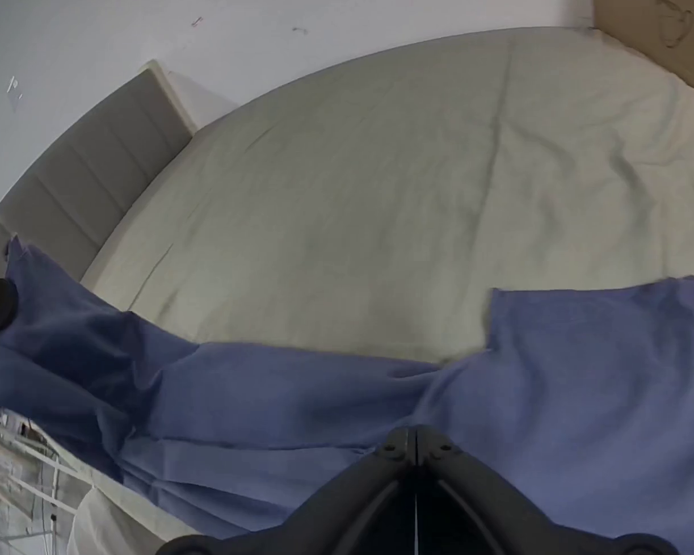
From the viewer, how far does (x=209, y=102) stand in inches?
44.62

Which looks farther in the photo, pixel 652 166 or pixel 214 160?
pixel 214 160

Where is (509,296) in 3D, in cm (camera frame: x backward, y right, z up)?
(-19.8, 10.9, -1.2)

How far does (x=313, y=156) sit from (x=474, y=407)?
0.419 metres

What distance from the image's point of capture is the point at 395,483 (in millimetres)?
70

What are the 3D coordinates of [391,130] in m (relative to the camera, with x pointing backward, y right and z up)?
(-0.424, 0.056, 0.207)

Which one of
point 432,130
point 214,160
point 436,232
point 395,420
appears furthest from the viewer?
point 214,160

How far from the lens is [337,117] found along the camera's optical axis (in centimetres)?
54.1

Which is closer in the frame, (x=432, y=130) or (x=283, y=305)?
(x=283, y=305)

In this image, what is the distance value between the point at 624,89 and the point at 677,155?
20.3 cm

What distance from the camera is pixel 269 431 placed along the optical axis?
7.58 inches

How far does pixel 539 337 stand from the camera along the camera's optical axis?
165 mm

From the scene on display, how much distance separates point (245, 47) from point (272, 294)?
1094 mm

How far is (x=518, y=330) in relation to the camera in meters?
0.175

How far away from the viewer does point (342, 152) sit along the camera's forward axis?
1.419 ft

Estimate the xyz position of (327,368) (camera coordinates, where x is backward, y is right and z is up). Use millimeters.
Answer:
(-213, -14, -61)

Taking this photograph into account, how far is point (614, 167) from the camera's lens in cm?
22.7

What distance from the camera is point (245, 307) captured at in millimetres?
308

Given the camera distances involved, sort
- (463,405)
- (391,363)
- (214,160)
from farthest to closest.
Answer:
(214,160) → (391,363) → (463,405)

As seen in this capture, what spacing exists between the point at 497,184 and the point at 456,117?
6.79 inches

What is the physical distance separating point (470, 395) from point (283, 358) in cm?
14.1

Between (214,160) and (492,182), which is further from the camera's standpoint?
(214,160)

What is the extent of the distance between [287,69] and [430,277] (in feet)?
3.588
